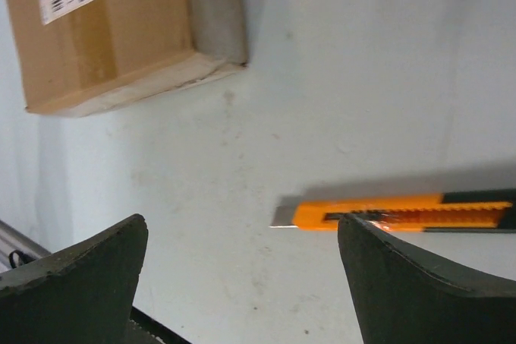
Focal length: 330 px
The forward distance from the fingertips along the approach axis to the orange utility knife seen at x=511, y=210 is 24 mm.
The lateral offset of the orange utility knife from the gripper fingertips is 154 mm to the right.
The left/right gap between the gripper fingers and the box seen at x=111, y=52 measures 94 mm to the left.
